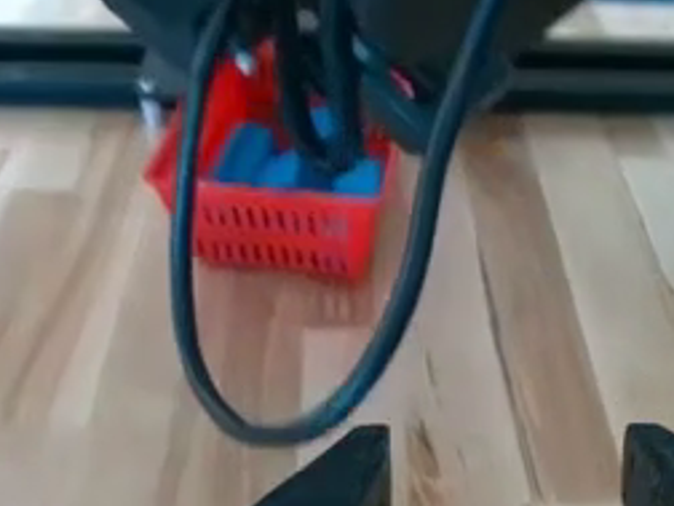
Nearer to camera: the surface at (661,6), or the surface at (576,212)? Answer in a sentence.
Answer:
Looking at the surface at (661,6) and the surface at (576,212), the camera sits closer to the surface at (576,212).
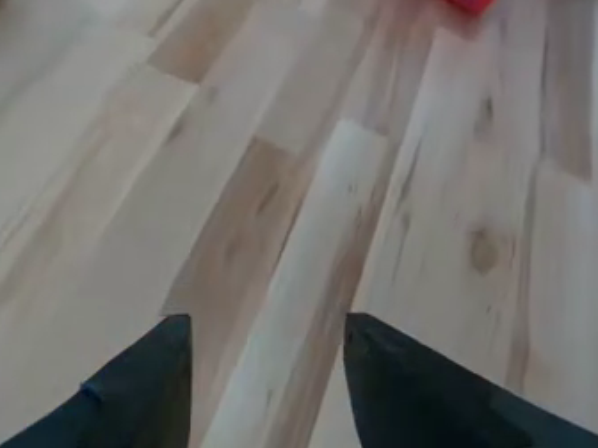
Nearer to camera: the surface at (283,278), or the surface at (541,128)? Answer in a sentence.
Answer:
Looking at the surface at (283,278) and the surface at (541,128), the camera sits closer to the surface at (283,278).
